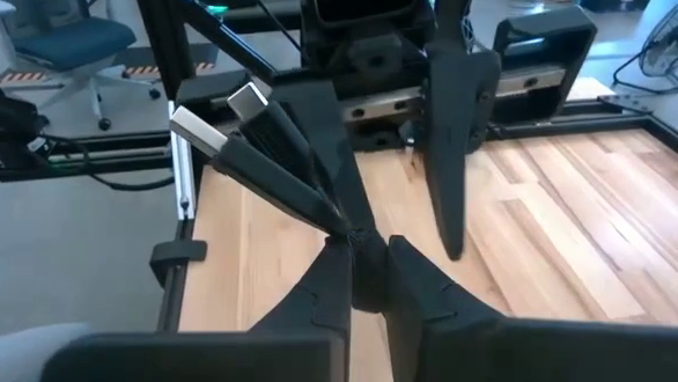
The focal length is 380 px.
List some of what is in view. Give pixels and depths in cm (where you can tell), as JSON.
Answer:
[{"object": "black USB cable", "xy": [294, 168]}, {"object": "bend", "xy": [346, 228], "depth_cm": 10.4}]

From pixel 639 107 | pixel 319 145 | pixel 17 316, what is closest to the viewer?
pixel 319 145

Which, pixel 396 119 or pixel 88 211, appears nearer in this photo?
pixel 396 119

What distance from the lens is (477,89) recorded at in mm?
156

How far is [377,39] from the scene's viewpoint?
167mm

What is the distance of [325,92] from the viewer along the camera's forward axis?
152mm

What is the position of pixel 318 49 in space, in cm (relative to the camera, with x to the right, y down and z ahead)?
(-0.9, -6.5, 17.1)

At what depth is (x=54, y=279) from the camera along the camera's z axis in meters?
1.313

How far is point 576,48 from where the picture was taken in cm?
16.4

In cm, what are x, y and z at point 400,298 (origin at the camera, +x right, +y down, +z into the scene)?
(1.2, 2.2, 7.6)

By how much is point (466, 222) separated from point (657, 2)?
477.2 cm

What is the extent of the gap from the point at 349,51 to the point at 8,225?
6.310 ft

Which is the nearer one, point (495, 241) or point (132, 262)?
point (495, 241)

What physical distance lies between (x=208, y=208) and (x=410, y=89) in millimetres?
371

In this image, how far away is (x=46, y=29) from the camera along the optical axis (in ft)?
6.751

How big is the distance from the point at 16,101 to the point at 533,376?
62.7 centimetres

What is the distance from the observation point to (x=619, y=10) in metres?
3.660

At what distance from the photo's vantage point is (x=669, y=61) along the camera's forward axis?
2.524m
